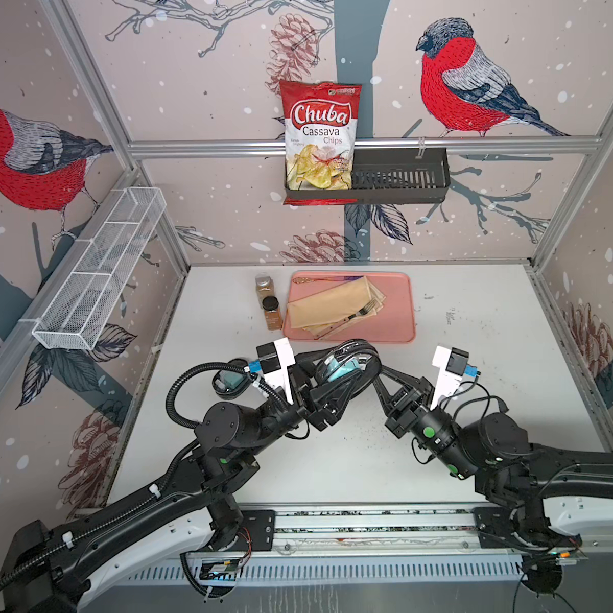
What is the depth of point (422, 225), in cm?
117.3
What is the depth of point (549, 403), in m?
0.91
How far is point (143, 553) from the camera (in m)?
0.54
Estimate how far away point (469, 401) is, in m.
0.51
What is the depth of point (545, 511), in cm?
63.3
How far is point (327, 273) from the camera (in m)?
1.24
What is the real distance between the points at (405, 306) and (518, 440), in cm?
64.7
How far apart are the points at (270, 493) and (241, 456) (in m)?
0.36
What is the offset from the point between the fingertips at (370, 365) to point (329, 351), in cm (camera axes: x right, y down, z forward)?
-6.3, -2.0, 0.8
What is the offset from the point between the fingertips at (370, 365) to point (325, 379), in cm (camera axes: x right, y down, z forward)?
-6.8, 1.2, -4.3
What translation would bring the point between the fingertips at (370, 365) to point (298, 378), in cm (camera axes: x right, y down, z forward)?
-10.9, 1.6, -2.2
